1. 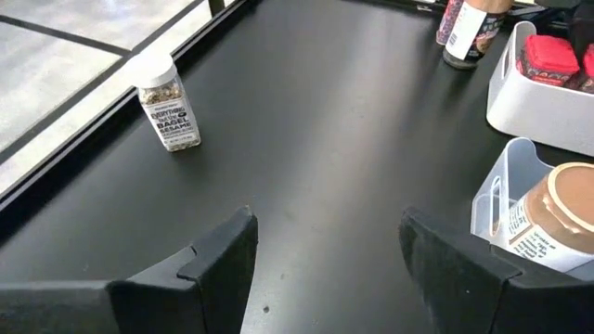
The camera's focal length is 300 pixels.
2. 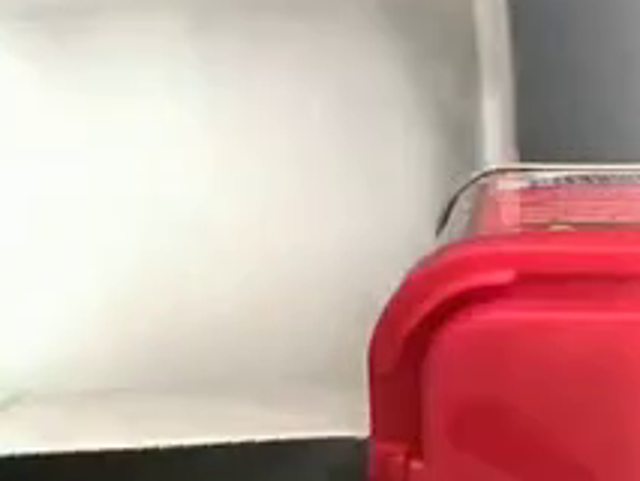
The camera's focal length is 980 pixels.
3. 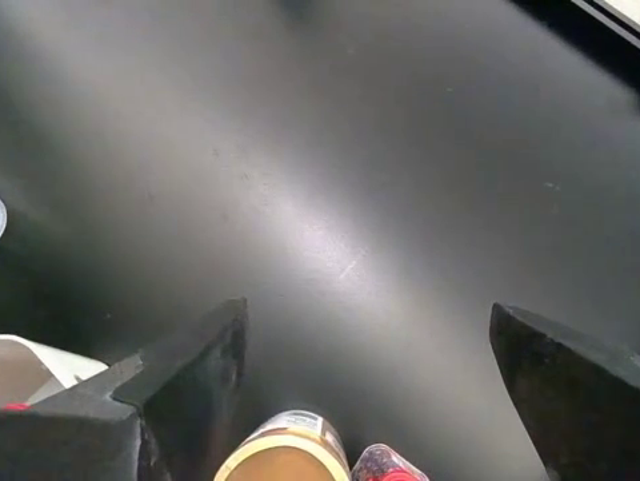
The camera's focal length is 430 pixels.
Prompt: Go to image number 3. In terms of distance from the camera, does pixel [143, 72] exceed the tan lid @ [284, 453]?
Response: yes

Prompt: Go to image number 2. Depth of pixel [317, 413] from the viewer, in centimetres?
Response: I'd say 34.1 cm.

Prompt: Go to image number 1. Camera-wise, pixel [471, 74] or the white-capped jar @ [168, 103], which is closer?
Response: The nearer one is the white-capped jar @ [168, 103].

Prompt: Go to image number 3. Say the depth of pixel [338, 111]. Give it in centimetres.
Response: 33.8 cm, roughly.

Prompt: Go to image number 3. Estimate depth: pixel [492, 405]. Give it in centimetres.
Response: 27.5 cm, roughly.

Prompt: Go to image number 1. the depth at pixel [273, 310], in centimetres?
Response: It's 26.1 cm away.

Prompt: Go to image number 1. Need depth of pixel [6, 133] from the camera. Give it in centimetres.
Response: I'd estimate 159.5 cm.

